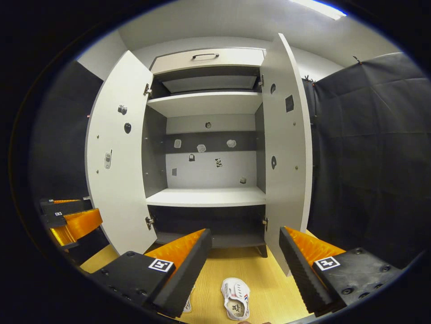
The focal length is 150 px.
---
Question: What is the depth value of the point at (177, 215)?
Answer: 75.9 centimetres.

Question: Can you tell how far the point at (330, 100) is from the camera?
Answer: 79.8 centimetres.

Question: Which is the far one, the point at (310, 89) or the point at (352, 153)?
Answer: The point at (310, 89).

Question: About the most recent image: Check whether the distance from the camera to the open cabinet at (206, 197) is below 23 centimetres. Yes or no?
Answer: No.

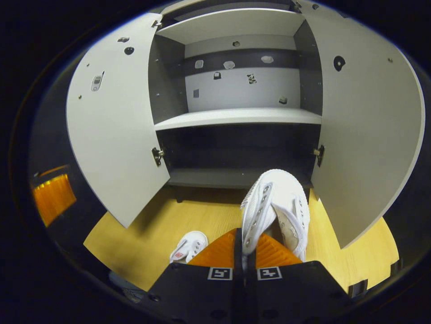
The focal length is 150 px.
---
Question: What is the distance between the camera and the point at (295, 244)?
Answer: 9.0 centimetres.

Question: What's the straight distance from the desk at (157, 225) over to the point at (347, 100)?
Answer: 64.0 centimetres.

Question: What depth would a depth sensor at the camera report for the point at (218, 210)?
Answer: 46.8 centimetres.

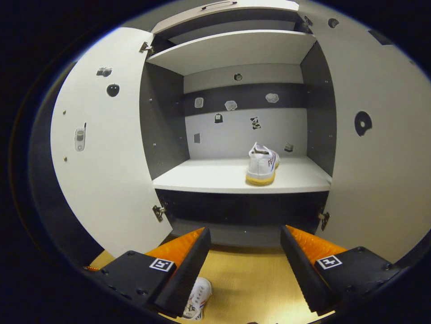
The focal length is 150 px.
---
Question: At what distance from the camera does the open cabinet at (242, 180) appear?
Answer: 33.8 centimetres.

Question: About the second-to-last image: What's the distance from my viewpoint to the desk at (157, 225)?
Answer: 43.5 centimetres.

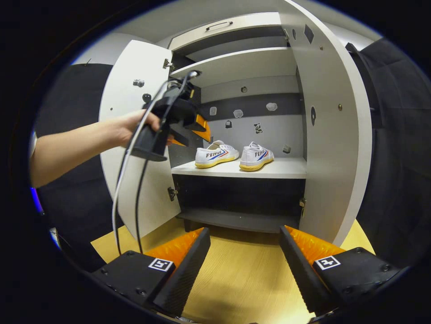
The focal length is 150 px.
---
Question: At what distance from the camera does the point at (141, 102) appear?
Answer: 39.1 centimetres.

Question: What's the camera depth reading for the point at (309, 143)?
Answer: 26.9 centimetres.

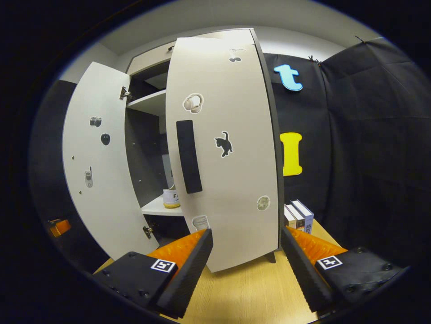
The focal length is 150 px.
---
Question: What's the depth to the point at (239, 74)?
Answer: 30.4 centimetres.

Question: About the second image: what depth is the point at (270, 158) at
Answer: 50.7 centimetres.

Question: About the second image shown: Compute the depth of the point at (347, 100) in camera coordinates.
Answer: 14.0 centimetres.

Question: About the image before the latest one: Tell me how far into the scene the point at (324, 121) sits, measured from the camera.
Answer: 15.7 centimetres.

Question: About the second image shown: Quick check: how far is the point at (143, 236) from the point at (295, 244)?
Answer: 48.9 centimetres.

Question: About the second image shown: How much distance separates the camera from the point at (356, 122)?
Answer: 13.0 centimetres.

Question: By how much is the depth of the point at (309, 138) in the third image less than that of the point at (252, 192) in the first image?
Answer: 17.4 centimetres.

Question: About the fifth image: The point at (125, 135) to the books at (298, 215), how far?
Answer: 72.4 centimetres.

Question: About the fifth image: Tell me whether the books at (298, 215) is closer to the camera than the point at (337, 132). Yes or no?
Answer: Yes.

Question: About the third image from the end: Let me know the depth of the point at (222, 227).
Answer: 42.8 centimetres.

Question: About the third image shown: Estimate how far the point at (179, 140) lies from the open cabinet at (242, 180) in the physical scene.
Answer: 34.4 centimetres.

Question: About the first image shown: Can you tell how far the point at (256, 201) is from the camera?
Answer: 46.3 centimetres.

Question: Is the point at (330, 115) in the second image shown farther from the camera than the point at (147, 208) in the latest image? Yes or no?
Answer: No.

